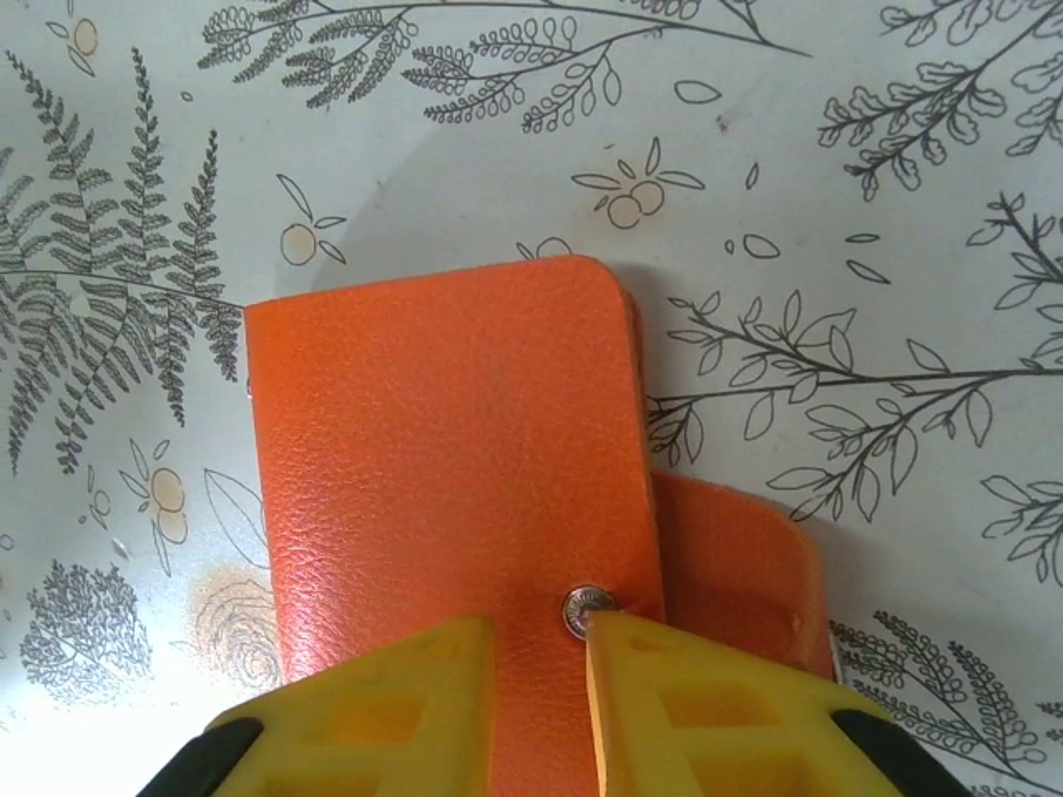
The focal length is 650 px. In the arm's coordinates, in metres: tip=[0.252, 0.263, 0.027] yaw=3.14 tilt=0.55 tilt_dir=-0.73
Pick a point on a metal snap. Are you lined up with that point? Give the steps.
Metal snap: at (580, 608)
Spot straight below the gripper: (548, 641)
Gap right in the image ≈ 0.005 m
Gap up in the image ≈ 0.006 m
Image right, in the arm's axes = (cos(yaw), sin(yaw)) = (cos(3.14), sin(3.14)) = (-1.000, 0.002)
Image up, in the arm's axes = (-sin(yaw), cos(yaw)) = (-0.002, -1.000)
Move = gap right × image right + gap up × image up = 0.005 × (-1.000, 0.002) + 0.006 × (-0.002, -1.000) = (-0.005, -0.006) m
Target = tip + move = (0.252, 0.263) + (-0.005, -0.006) = (0.247, 0.257) m
Length of the move = √((-0.005)² + (-0.006)²) = 0.008 m
Lined up (within 0.02 m)? 0.008 < 0.02, so yes
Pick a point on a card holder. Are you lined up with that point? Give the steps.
Card holder: at (449, 449)
Spot straight below the gripper: (548, 641)
Gap right in the image ≈ -0.014 m
Gap up in the image ≈ 0.028 m
Image right, in the arm's axes = (cos(yaw), sin(yaw)) = (cos(3.14), sin(3.14)) = (-1.000, 0.002)
Image up, in the arm's axes = (-sin(yaw), cos(yaw)) = (-0.002, -1.000)
Move = gap right × image right + gap up × image up = -0.014 × (-1.000, 0.002) + 0.028 × (-0.002, -1.000) = (0.014, -0.028) m
Target = tip + move = (0.252, 0.263) + (0.014, -0.028) = (0.266, 0.235) m
Length of the move = √(0.014² + (-0.028)²) = 0.031 m
Lined up (within 0.02 m)? 0.031 ≥ 0.02, so no
